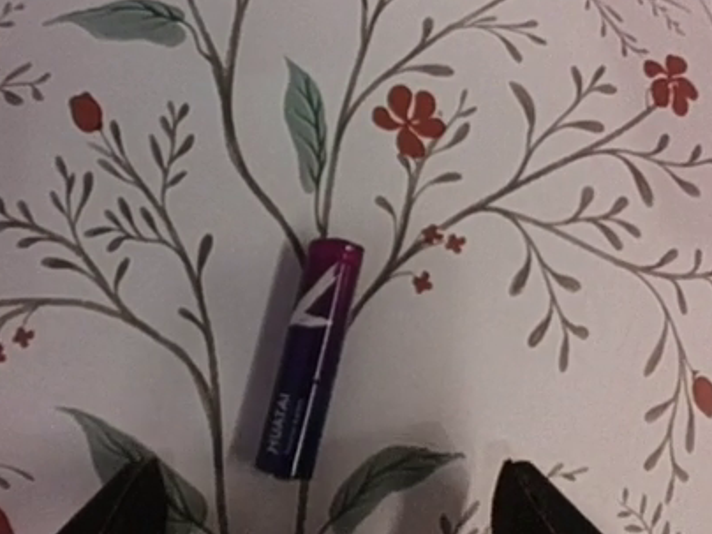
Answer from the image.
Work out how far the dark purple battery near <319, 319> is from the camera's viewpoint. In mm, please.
101 millimetres.

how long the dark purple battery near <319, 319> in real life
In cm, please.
4.3 centimetres.

